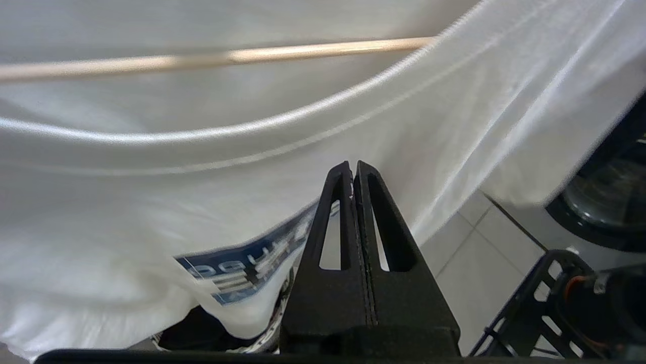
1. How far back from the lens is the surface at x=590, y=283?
About 44.1 centimeters.
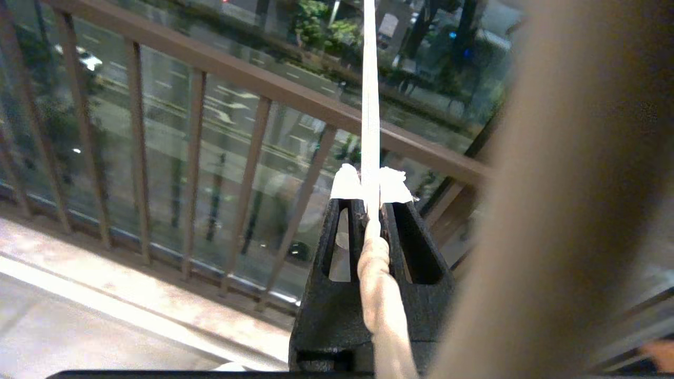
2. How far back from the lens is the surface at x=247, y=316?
About 103.2 centimeters.
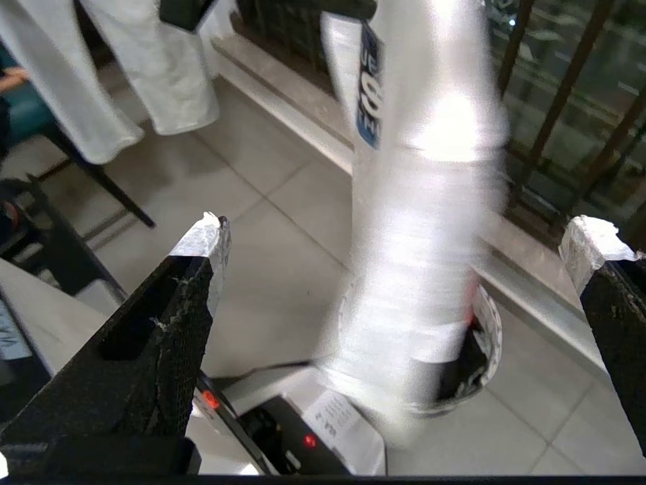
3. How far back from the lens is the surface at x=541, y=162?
About 94.9 centimeters.
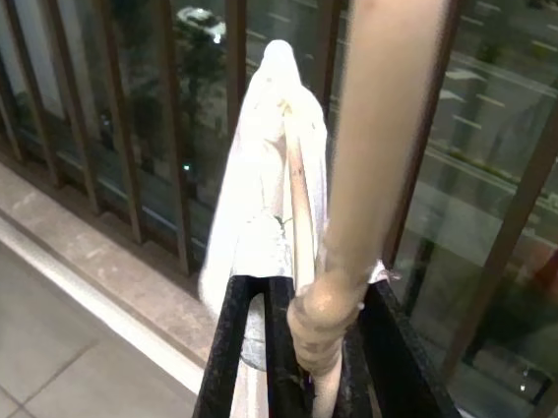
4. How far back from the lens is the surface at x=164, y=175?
About 106.9 centimeters.
